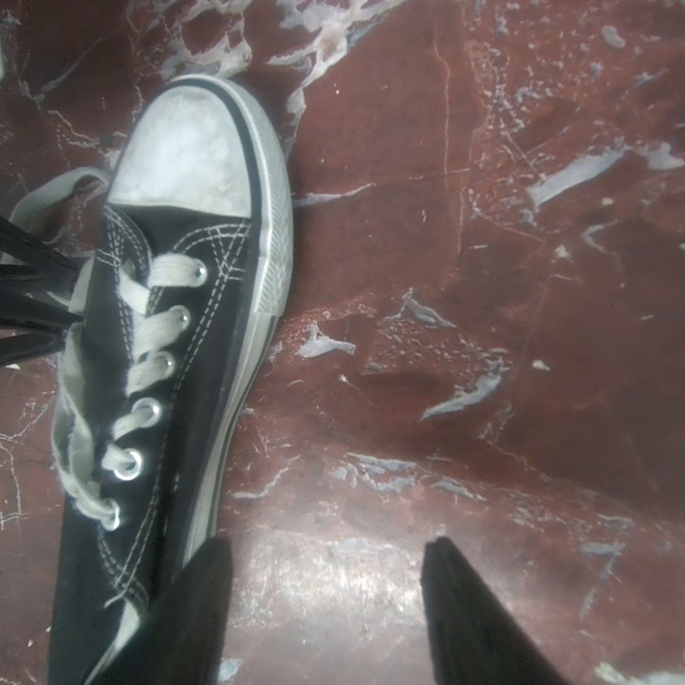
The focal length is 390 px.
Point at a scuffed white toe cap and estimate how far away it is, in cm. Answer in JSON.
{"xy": [182, 160], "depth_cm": 14.2}
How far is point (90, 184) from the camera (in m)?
0.208
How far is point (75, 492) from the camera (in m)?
0.129
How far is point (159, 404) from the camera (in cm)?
13.3
